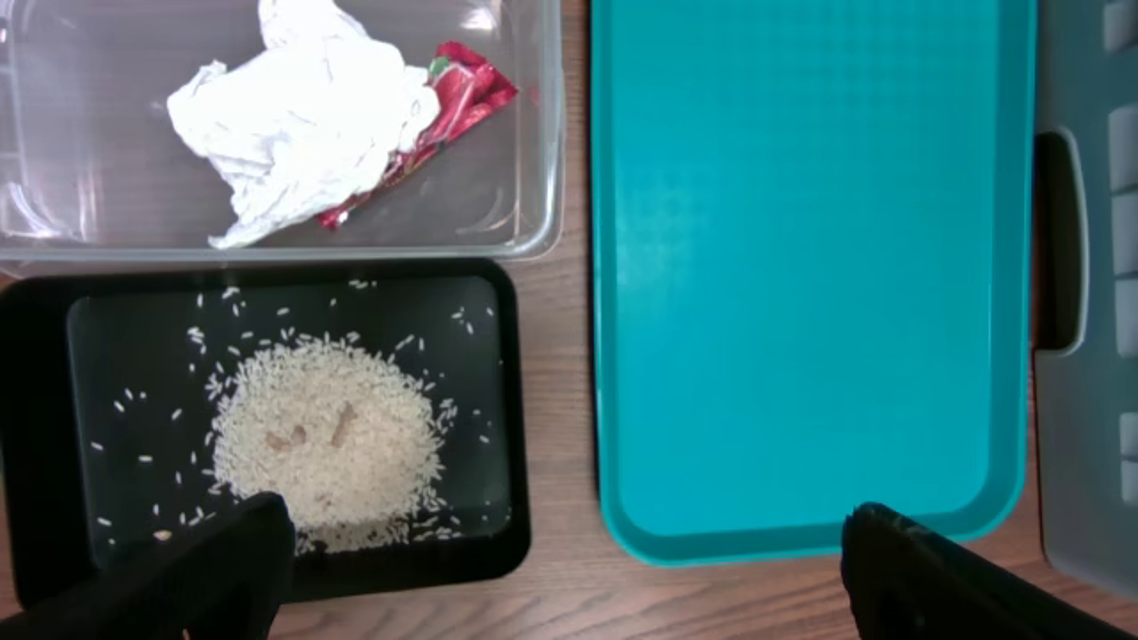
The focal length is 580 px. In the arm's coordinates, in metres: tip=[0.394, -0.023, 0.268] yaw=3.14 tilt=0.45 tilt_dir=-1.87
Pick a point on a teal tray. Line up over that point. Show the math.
Teal tray: pixel (811, 125)
Going straight down, the gripper lands at: (507, 362)
Error right in the image ≈ 0.199 m
Error up in the image ≈ 0.157 m
Image right, in the arm's axes = (cos(yaw), sin(yaw)) = (cos(3.14), sin(3.14)) = (-1.000, 0.002)
Image up, in the arm's axes = (-sin(yaw), cos(yaw)) = (-0.002, -1.000)
Move = error right * image right + error up * image up = 0.199 * (-1.000, 0.002) + 0.157 * (-0.002, -1.000) = (-0.199, -0.157) m
Goal = tip + move = (0.394, -0.023) + (-0.199, -0.157) = (0.195, -0.180) m
Length of the move = sqrt((-0.199)^2 + (-0.157)^2) = 0.253 m
Lined up before moving (within 0.02 m)? 0.253 >= 0.02, so no
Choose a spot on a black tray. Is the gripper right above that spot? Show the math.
Black tray: pixel (93, 328)
Going straight down, the gripper lands at: (507, 362)
Error right in the image ≈ -0.240 m
Error up in the image ≈ 0.020 m
Image right, in the arm's axes = (cos(yaw), sin(yaw)) = (cos(3.14), sin(3.14)) = (-1.000, 0.002)
Image up, in the arm's axes = (-sin(yaw), cos(yaw)) = (-0.002, -1.000)
Move = error right * image right + error up * image up = -0.240 * (-1.000, 0.002) + 0.020 * (-0.002, -1.000) = (0.240, -0.020) m
Goal = tip + move = (0.394, -0.023) + (0.240, -0.020) = (0.634, -0.043) m
Length of the move = sqrt(0.240^2 + (-0.020)^2) = 0.241 m
Lined up (within 0.02 m)? 0.241 >= 0.02, so no
